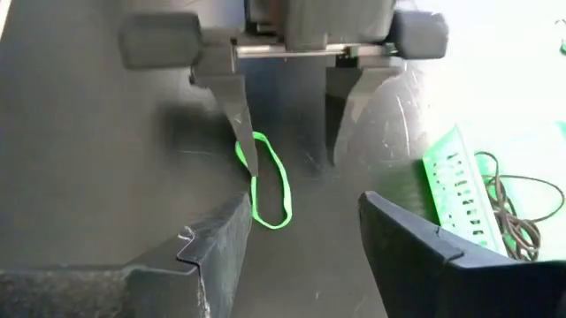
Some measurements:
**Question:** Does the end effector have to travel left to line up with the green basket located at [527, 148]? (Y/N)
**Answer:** N

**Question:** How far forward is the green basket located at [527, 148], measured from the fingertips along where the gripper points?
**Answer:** 13.3 cm

